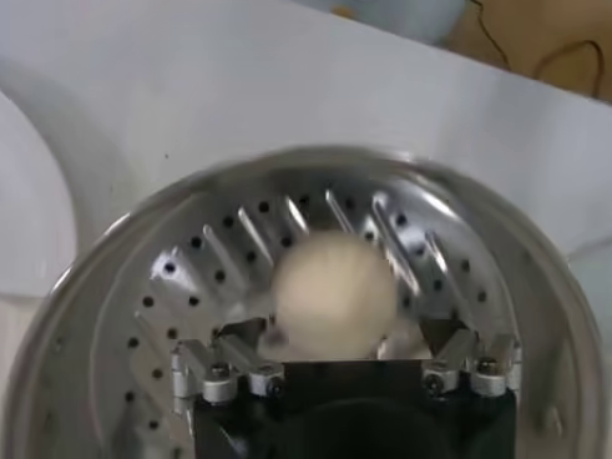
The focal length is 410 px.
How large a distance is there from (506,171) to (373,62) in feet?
0.574

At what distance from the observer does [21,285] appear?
387mm

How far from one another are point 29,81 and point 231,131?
0.175 m

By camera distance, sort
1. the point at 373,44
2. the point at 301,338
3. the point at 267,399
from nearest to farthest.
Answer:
the point at 267,399 → the point at 301,338 → the point at 373,44

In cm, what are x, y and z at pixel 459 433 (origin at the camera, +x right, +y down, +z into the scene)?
(4.9, 6.5, 12.6)

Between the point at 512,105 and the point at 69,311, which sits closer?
the point at 69,311

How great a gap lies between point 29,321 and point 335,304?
15.2 centimetres

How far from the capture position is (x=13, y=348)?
203 millimetres

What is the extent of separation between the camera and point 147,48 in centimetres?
37.3

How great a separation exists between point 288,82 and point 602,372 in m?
0.327

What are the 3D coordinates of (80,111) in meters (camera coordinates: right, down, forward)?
(-0.199, -0.104, 0.377)

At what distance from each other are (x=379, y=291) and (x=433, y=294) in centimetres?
5.3

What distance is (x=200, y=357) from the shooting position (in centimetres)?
16.6

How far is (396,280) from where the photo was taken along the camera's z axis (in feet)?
0.866

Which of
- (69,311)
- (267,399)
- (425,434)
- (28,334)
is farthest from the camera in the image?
(69,311)

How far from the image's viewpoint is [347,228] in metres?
0.253

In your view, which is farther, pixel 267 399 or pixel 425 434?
pixel 267 399

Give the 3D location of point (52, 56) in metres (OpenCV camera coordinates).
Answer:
(-0.218, -0.149, 0.369)

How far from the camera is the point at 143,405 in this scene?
0.262m

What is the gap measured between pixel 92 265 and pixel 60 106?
250 millimetres

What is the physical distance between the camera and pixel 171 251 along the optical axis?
0.822 ft

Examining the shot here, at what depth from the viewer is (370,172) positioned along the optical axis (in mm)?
233

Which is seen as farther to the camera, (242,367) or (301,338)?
(301,338)
